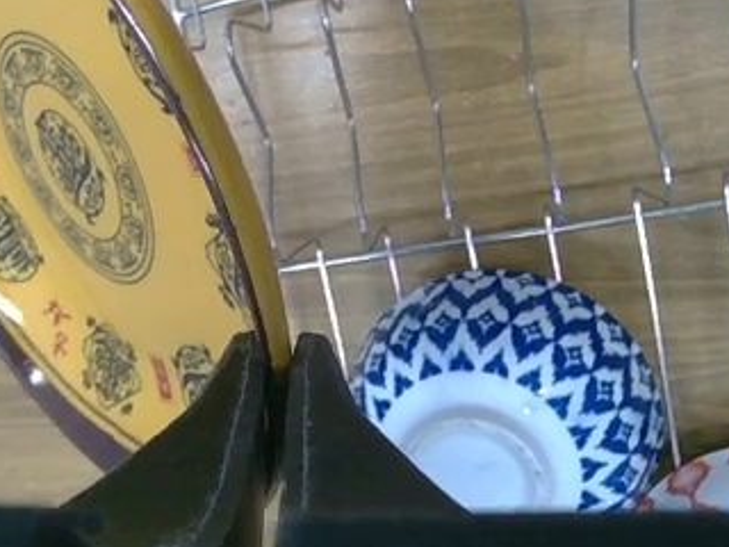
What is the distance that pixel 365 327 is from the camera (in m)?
0.387

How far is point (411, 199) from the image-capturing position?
0.367 m

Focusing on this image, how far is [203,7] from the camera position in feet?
1.223

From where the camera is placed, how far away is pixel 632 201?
340mm

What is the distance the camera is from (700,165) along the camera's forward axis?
330 mm

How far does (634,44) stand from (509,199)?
0.074 m

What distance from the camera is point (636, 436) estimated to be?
305 mm

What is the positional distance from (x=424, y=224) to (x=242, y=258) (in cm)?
24.5

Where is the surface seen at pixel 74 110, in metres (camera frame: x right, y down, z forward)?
(-0.059, -0.033, 0.179)

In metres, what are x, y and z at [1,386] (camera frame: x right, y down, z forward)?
(-0.190, 0.059, 0.460)

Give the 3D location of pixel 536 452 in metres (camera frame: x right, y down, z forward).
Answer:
(0.054, 0.056, 0.289)

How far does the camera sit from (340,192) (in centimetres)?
37.6

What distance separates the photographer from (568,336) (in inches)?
11.92

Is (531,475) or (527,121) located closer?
(531,475)

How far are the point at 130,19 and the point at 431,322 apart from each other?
0.207 meters

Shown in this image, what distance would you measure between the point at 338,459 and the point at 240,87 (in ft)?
1.006

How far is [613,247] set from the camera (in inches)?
13.64

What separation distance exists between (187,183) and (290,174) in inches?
8.73

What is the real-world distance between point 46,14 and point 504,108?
0.213 metres

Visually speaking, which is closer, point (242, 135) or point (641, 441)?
point (641, 441)

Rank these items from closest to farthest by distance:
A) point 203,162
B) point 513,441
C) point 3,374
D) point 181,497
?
1. point 181,497
2. point 203,162
3. point 513,441
4. point 3,374

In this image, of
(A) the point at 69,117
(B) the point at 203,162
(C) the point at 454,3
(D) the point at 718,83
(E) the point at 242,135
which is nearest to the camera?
(B) the point at 203,162

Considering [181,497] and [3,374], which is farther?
[3,374]
